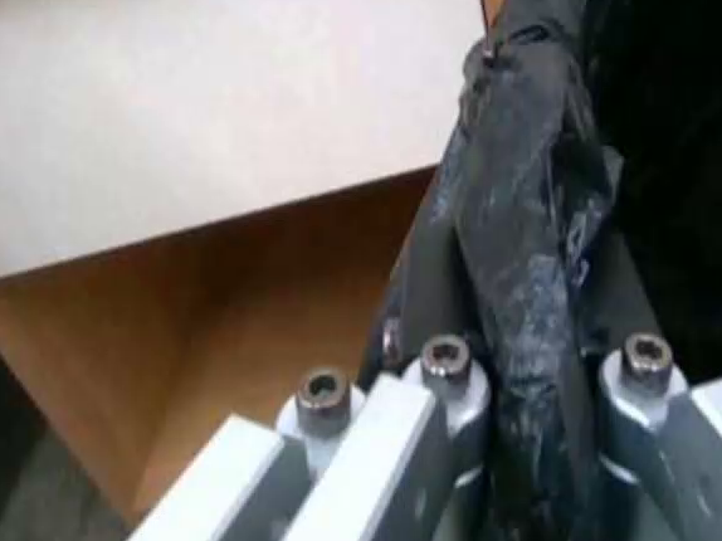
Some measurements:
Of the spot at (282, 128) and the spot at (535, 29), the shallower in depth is the spot at (535, 29).
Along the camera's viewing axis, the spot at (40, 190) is 15.7 in out.
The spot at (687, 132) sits 7.0 in from the camera.
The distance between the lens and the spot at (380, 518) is 2.8 in.
